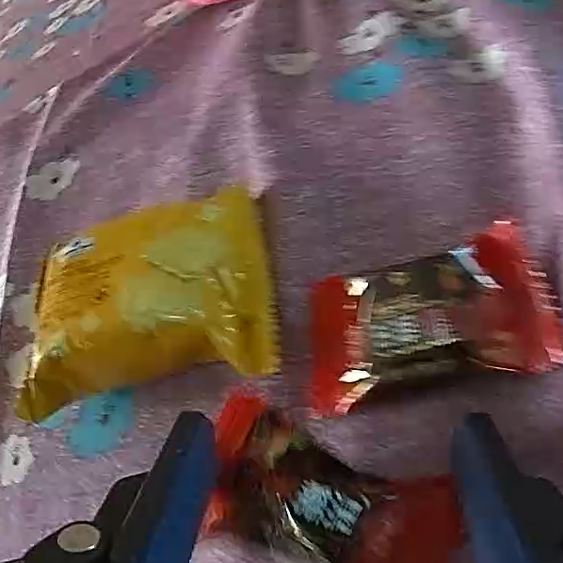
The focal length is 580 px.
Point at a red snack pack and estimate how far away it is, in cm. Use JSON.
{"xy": [472, 306], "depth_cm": 12.8}
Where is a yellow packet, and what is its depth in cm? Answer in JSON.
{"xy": [163, 289], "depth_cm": 14.7}
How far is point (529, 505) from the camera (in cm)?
8.4
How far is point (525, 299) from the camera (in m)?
0.127
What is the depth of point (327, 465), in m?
0.119
